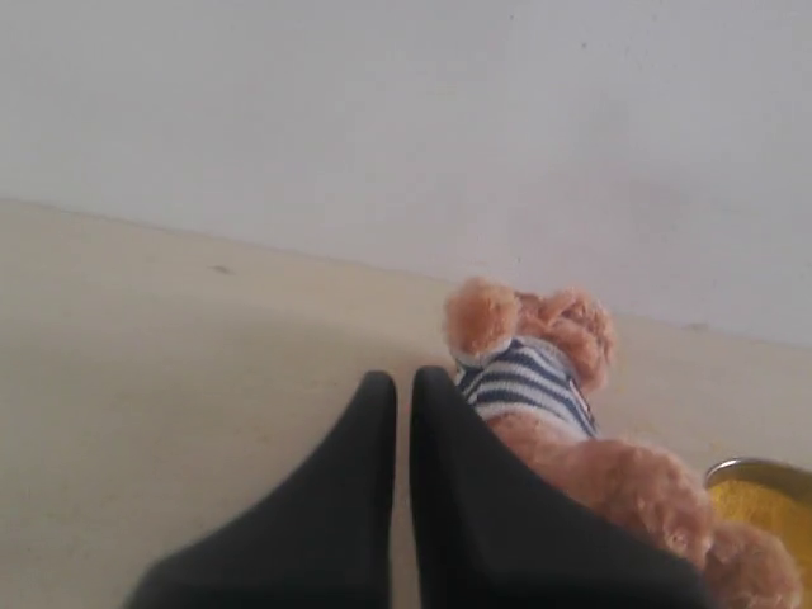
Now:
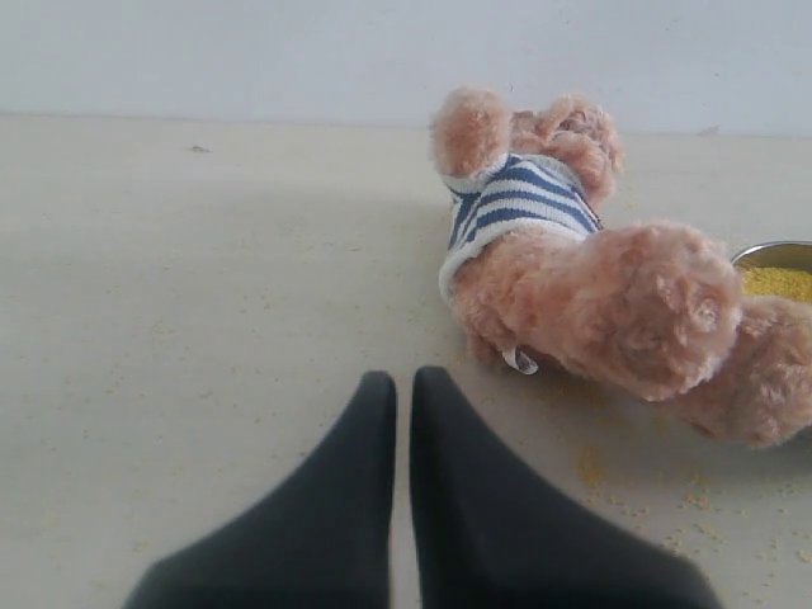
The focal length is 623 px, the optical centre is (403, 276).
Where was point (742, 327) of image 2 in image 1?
[712, 552]
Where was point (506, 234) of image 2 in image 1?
[504, 416]
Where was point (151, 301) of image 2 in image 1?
[156, 421]
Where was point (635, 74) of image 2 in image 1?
[632, 264]
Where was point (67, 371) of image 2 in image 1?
[66, 483]
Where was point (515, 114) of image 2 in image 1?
[522, 298]
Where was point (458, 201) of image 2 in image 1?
[461, 371]
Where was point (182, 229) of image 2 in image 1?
[196, 349]
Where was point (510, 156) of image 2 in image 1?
[514, 340]
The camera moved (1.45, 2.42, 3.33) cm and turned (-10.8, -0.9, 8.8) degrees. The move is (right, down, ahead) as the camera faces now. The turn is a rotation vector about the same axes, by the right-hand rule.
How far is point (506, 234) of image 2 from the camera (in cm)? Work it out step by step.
Same point in image 1: (504, 416)
Lens distortion: small
Corrected for the turn = (504, 416) rotated by (10.8, 0.9, -8.8) degrees = (523, 280)
Shift in y = 280 - 234 = 46 px
Pixels from centre = 280 - 276 = 4 px
Depth = (focal length × move down - pixels from centre × move ahead) / shift = (623 × 2.42 - 4 × 3.33) / 46 = (1507.66 - 13.32) / 46 = 1494.34 / 46 = 32.5 cm
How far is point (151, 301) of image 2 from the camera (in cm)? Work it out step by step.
Same point in image 1: (156, 421)
Lens distortion: small
Corrected for the turn = (156, 421) rotated by (10.8, 0.9, -8.8) degrees = (190, 335)
Shift in x = 190 - 151 = 39 px
Pixels from centre = 190 - 403 = -213 px
Depth = (focal length × move right - pixels from centre × move ahead) / shift = (623 × 1.45 - (-213) × 3.33) / 39 = (903.35 - (-709.29)) / 39 = 1612.64 / 39 = 41.3 cm
